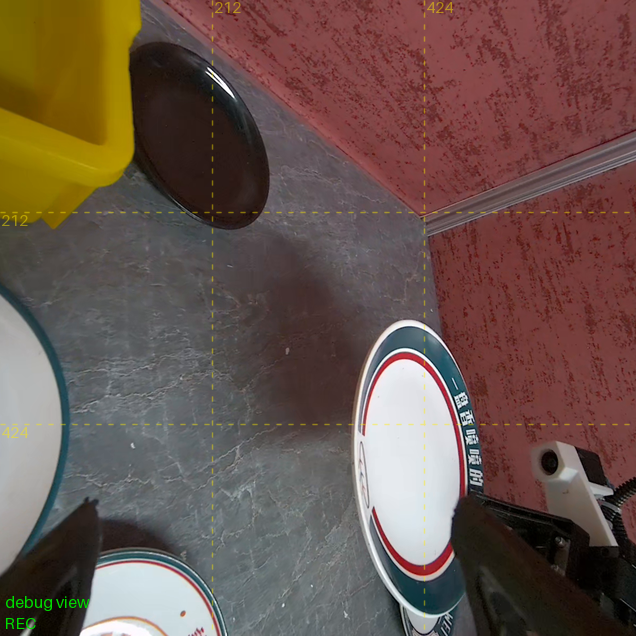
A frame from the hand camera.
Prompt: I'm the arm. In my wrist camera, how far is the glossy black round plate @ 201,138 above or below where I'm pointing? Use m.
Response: 0.076 m up.

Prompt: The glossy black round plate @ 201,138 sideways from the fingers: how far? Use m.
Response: 0.063 m left.

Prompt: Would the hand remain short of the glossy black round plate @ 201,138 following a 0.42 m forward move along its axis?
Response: No.

